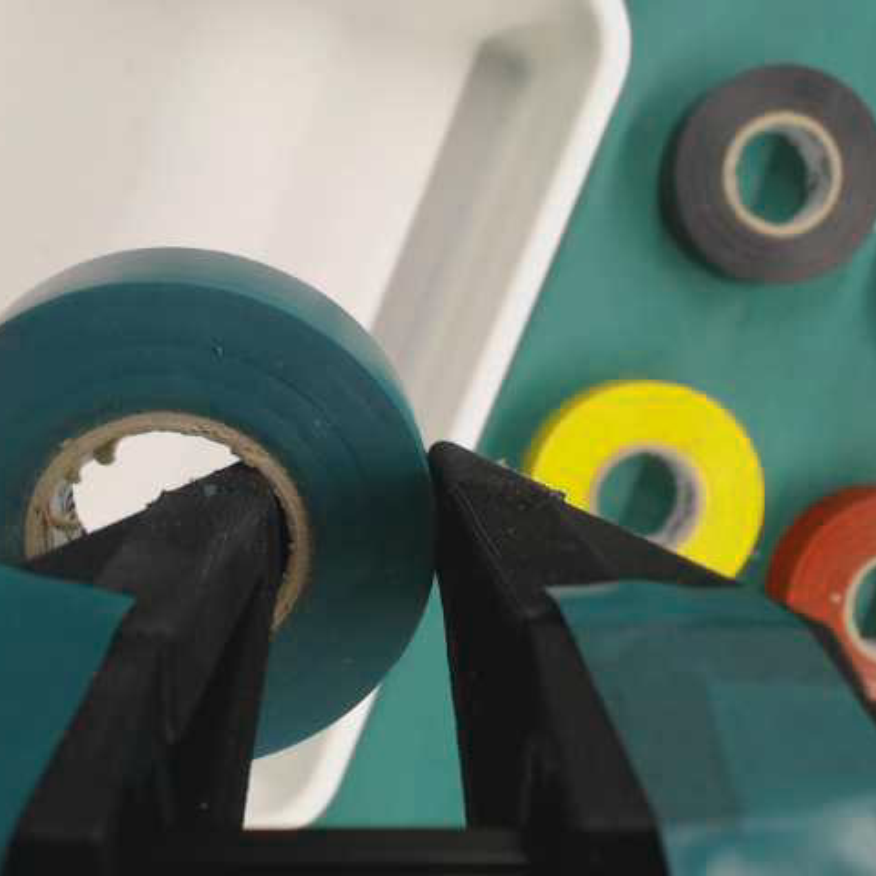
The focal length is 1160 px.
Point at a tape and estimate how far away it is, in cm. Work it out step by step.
Position in the image: (617, 420)
Edge pixels: (558, 412), (763, 507)
Apparent size = sqrt((763 - 558)^2 + (507 - 412)^2) = 226 px
Physical size ≈ 7.4 cm
Distance from the camera = focal length * physical size / apparent size = 1160 * 7.4 / 226 = 38.0 cm
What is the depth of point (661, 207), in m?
0.384
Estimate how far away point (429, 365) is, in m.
0.379
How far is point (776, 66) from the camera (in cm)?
36.4
